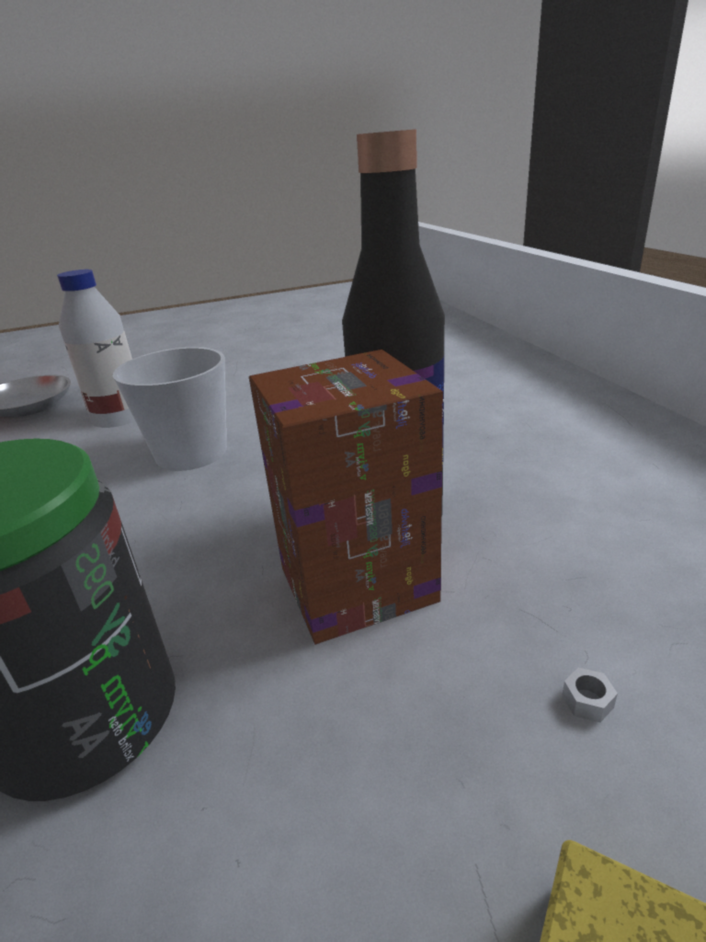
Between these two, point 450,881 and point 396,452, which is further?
point 396,452

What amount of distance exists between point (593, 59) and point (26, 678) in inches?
97.83

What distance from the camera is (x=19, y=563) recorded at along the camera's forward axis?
0.609ft

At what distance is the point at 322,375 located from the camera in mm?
279

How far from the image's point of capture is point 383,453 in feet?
0.842

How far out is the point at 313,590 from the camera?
0.279m

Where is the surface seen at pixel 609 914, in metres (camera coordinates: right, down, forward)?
(0.074, 0.128, 0.162)

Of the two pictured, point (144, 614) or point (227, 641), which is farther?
point (227, 641)

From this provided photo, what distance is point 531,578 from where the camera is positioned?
33.0cm

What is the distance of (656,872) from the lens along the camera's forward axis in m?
0.197

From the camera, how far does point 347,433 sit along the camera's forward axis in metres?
0.245

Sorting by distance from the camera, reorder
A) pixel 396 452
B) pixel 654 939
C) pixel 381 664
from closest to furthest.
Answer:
pixel 654 939 < pixel 396 452 < pixel 381 664

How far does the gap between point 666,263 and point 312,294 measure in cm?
452.5

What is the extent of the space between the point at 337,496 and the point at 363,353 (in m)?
0.088

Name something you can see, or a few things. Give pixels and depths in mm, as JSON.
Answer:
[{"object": "box", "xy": [354, 488], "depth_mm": 260}, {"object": "bottle", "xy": [94, 348], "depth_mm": 520}]

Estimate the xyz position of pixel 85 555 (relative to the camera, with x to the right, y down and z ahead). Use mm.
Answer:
(-95, 30, 200)

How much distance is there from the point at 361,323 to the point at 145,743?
0.231 m

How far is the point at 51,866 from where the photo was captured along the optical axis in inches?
8.40
